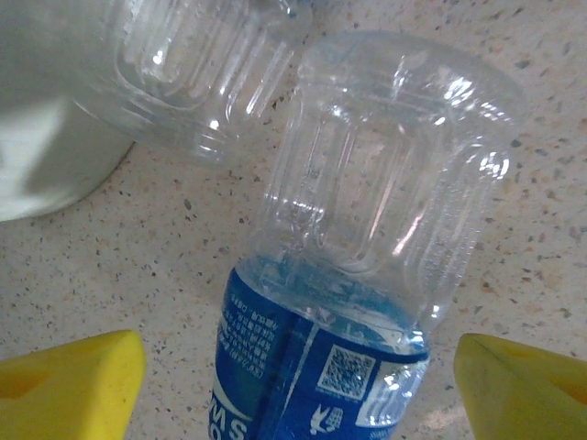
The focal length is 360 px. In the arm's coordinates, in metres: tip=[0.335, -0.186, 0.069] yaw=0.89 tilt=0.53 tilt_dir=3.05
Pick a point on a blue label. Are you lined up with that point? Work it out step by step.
Blue label: at (292, 380)
Going straight down, the gripper lands at: (298, 350)
Gap right in the image ~ 0.001 m
Gap up in the image ~ -0.004 m
Image right, in the arm's axes = (cos(yaw), sin(yaw)) = (cos(0.89), sin(0.89)) = (0.629, 0.777)
Image up, in the arm's axes = (-sin(yaw), cos(yaw)) = (-0.777, 0.629)
Move = gap right * image right + gap up * image up = 0.001 * (0.629, 0.777) + (-0.004) * (-0.777, 0.629) = (0.004, -0.002) m
New position = tip + move = (0.335, -0.186) + (0.004, -0.002) = (0.339, -0.188) m
Distance to move = sqrt(0.004**2 + (-0.002)**2) = 0.004 m
Lined up (within 0.02 m)? 0.004 < 0.02, so yes
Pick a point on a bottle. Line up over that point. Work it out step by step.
Bottle: at (402, 124)
Going straight down, the gripper lands at: (298, 350)
Gap right in the image ~ 0.023 m
Gap up in the image ~ 0.069 m
Image right, in the arm's axes = (cos(yaw), sin(yaw)) = (cos(0.89), sin(0.89)) = (0.629, 0.777)
Image up, in the arm's axes = (-sin(yaw), cos(yaw)) = (-0.777, 0.629)
Move = gap right * image right + gap up * image up = 0.023 * (0.629, 0.777) + 0.069 * (-0.777, 0.629) = (-0.039, 0.061) m
New position = tip + move = (0.335, -0.186) + (-0.039, 0.061) = (0.296, -0.125) m
Distance to move = sqrt((-0.039)**2 + 0.061**2) = 0.072 m
Lined up to begin with (within 0.02 m)? 0.072 >= 0.02, so no
